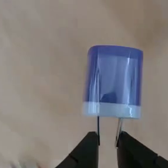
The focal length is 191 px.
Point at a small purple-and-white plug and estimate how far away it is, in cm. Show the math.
Position in the image: (113, 82)
Opposite edges: (84, 94), (140, 97)
Size in the image = sqrt((140 - 84)^2 + (97 - 94)^2) = 56 px
Actual size ≈ 3.2 cm
Distance from the camera = focal length * actual size / size in the image = 191 * 3.2 / 56 = 10.9 cm
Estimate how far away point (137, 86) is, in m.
0.106
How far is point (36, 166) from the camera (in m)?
0.229
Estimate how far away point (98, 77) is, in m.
0.104
